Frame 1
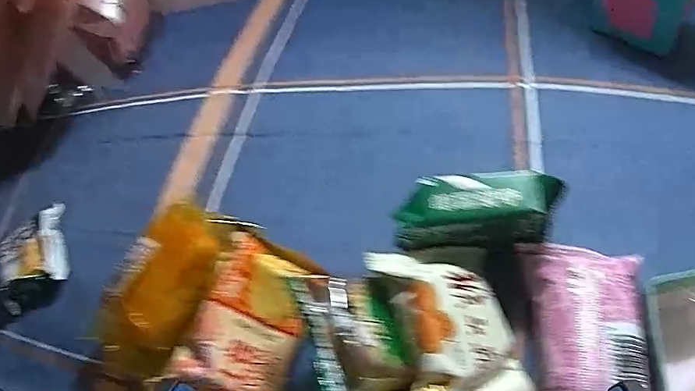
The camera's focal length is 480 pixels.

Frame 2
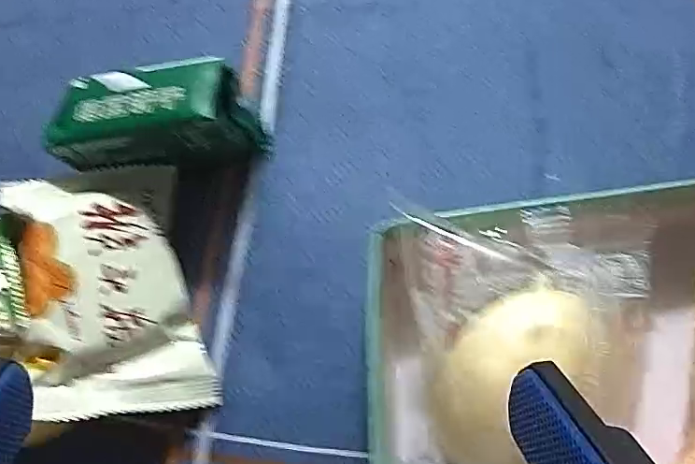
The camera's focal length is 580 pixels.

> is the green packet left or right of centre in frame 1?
Right.
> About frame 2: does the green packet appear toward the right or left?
Left.
